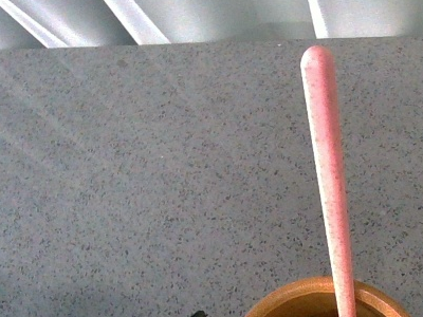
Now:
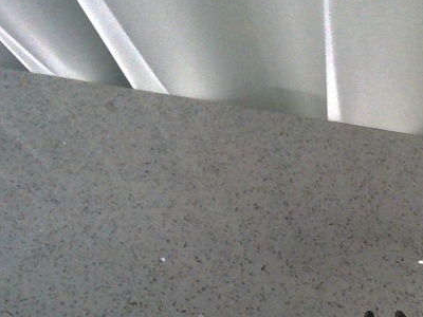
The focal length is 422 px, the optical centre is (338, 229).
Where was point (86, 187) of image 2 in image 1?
[114, 135]
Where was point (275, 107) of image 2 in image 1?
[268, 38]
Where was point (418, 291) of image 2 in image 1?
[414, 168]
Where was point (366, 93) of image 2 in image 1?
[345, 1]
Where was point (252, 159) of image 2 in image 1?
[253, 84]
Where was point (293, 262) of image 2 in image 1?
[301, 163]
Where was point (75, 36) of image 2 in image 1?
[79, 2]
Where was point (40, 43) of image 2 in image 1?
[51, 15]
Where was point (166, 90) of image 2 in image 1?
[168, 39]
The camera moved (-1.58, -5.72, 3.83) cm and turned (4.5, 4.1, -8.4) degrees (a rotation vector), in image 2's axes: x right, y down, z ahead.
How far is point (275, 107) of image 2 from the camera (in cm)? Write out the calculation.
Match in image 1: (268, 38)
Lens distortion: small
Corrected for the turn = (268, 38) rotated by (-4.5, -4.1, 8.4) degrees = (265, 64)
Parallax in y = 64 - 107 = -43 px
Pixels from centre = 64 - 229 = -165 px
Depth = (focal length * move down - pixels from centre * move ahead) / parallax = (422 * (-5.72) - (-165) * 3.83) / (-43) = (-2413.84 - (-631.95)) / (-43) = -1781.89 / (-43) = 41.4 cm
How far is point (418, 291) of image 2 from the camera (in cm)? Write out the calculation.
Match in image 1: (414, 168)
Lens distortion: small
Corrected for the turn = (414, 168) rotated by (-4.5, -4.1, 8.4) degrees = (388, 211)
Parallax in y = 211 - 291 = -80 px
Pixels from centre = 211 - 229 = -18 px
Depth = (focal length * move down - pixels from centre * move ahead) / parallax = (422 * (-5.72) - (-18) * 3.83) / (-80) = (-2413.84 - (-68.94)) / (-80) = -2344.9 / (-80) = 29.3 cm
